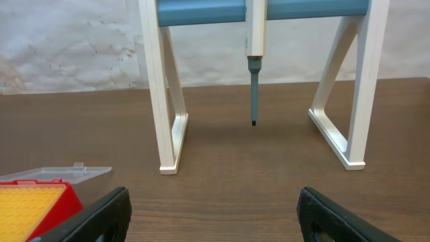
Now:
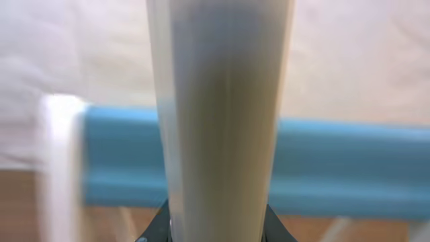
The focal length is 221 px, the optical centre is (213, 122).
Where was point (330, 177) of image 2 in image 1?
out of view
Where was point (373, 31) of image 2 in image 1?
out of view
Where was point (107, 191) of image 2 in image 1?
[175, 14]
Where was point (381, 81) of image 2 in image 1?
out of view
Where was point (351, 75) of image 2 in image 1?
out of view
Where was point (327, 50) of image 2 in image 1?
out of view
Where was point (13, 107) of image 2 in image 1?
[82, 38]
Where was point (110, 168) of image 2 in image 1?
out of view
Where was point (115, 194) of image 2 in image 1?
[180, 16]
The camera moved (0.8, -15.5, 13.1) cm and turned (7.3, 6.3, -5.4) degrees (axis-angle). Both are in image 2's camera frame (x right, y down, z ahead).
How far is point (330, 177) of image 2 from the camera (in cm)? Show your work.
In image 1: out of view, so can't triangulate
Estimated depth ~ 15.6 cm
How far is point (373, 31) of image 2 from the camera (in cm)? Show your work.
In image 1: out of view, so can't triangulate
Estimated depth ~ 42.6 cm
